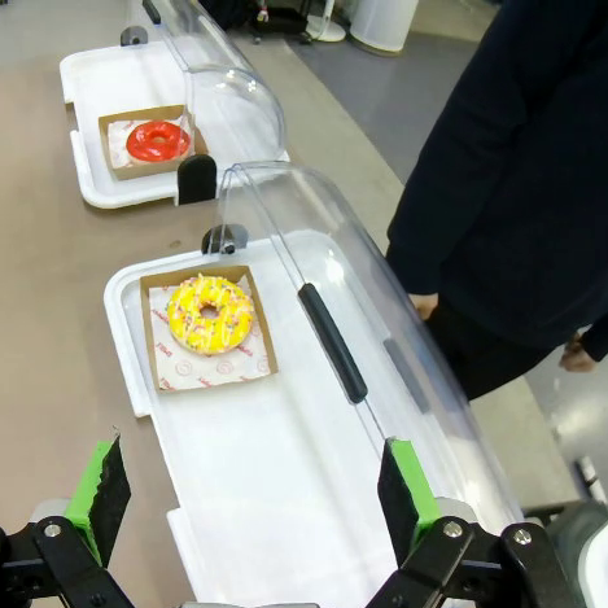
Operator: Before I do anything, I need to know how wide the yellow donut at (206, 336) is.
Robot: My estimate is 0.093 meters.
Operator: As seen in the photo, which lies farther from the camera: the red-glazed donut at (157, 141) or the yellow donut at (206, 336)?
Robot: The red-glazed donut, it's more distant.
